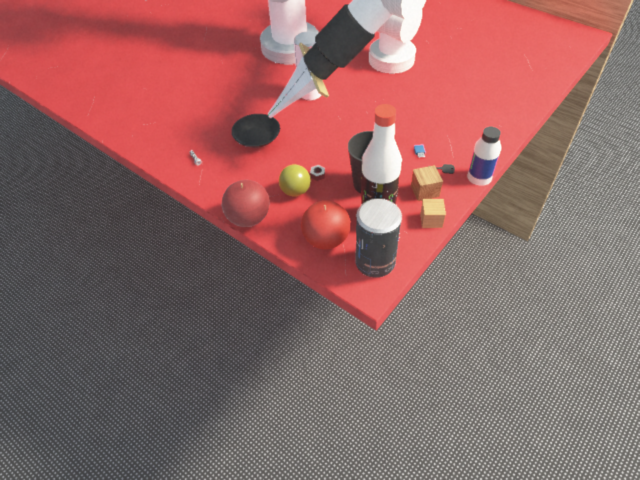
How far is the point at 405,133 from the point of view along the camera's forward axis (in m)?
1.08

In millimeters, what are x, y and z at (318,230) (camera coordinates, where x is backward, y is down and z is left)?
(-854, -15, 2)

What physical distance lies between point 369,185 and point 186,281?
3.709 feet

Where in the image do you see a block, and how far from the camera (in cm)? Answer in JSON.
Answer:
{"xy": [432, 213], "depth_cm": 90.1}

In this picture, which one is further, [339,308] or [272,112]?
[339,308]

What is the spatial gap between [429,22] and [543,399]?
3.510 ft

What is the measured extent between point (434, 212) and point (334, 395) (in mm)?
837

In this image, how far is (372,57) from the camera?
119.6cm

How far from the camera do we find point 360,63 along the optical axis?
1.23 meters

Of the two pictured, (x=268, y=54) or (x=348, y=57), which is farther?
(x=268, y=54)

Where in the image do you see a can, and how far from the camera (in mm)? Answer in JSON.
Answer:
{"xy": [377, 237], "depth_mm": 782}

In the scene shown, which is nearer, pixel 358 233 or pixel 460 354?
pixel 358 233

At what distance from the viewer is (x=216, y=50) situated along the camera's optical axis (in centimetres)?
128.3

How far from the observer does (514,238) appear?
188.9 centimetres

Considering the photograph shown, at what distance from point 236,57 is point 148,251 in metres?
0.90

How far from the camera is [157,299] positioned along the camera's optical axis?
5.856 ft

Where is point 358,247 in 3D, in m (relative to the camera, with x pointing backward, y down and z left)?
(-0.831, 0.012, -0.059)

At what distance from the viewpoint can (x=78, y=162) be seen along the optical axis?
2.21 metres

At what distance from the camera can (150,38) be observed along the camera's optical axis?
4.347 feet
